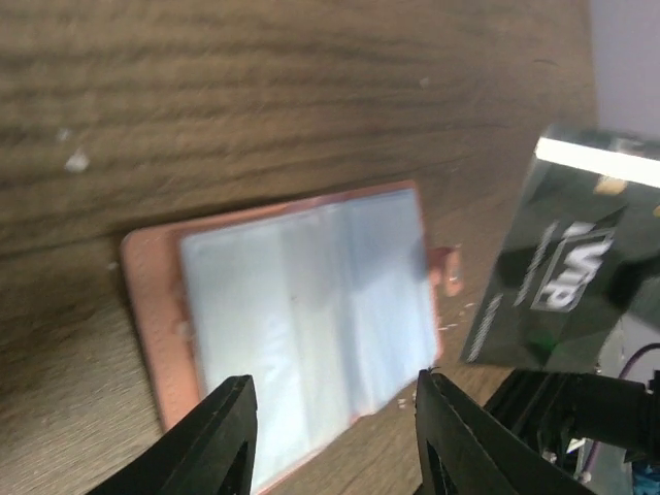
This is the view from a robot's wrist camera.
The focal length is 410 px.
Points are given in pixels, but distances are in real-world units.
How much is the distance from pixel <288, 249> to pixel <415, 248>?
approximately 0.086 meters
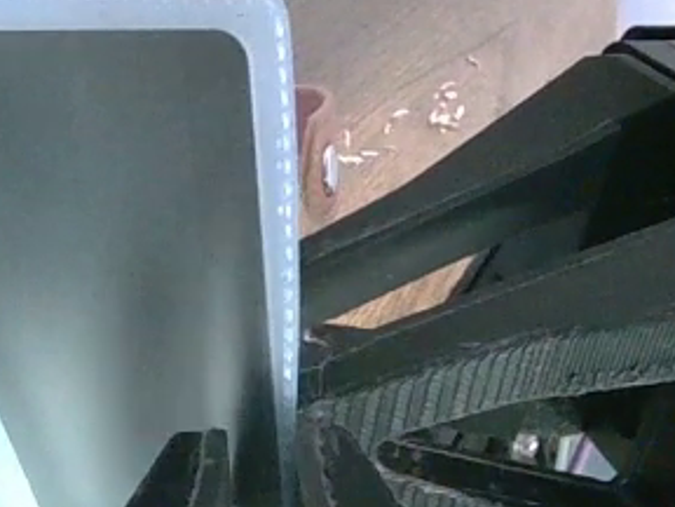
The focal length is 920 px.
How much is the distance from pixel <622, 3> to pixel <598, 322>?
approximately 0.635 meters
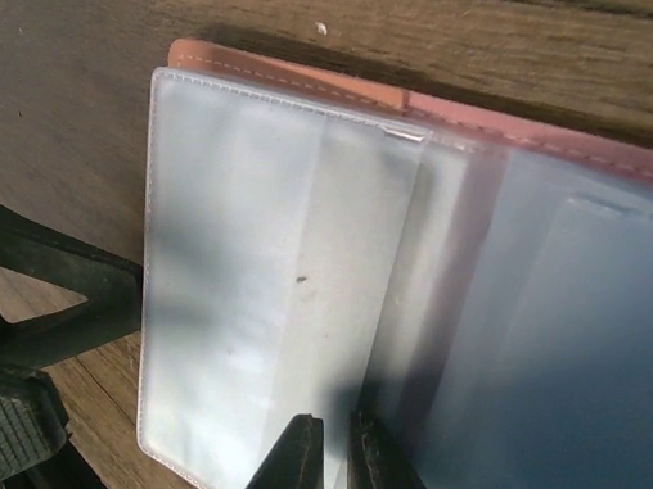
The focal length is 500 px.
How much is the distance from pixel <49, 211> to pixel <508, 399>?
approximately 0.170 meters
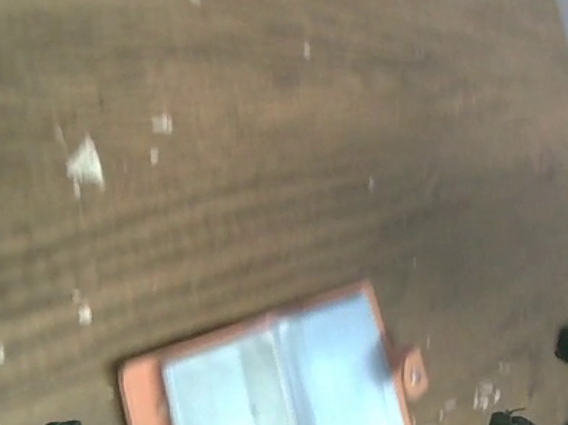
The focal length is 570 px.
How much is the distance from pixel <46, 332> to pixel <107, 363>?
approximately 0.026 meters
